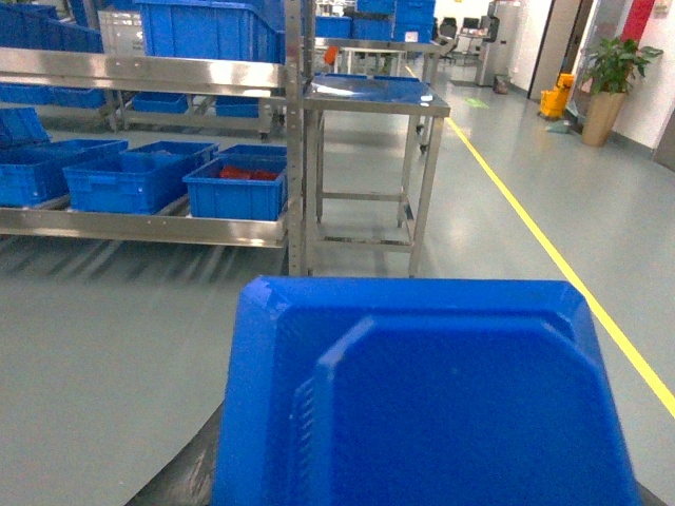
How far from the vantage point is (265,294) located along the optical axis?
78mm

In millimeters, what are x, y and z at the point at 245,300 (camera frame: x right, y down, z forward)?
(-19, 7, 81)

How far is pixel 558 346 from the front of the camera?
0.065 meters

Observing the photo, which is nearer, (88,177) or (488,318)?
(488,318)

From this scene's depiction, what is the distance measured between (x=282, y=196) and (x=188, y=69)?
57.0cm

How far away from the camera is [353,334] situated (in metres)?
0.064

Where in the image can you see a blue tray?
(423, 389)

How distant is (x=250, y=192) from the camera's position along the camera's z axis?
5.189ft

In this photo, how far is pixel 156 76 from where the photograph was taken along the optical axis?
1.329 metres

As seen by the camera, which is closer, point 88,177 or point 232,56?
point 232,56

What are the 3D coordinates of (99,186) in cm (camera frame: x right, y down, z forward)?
(-93.9, -29.6, 161.0)

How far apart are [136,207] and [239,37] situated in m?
0.763

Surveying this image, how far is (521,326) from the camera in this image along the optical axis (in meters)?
0.066

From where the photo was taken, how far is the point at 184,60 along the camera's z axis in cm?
130.6

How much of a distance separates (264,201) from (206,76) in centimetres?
46.5

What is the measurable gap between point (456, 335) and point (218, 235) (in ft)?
5.399

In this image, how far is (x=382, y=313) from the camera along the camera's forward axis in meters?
0.070
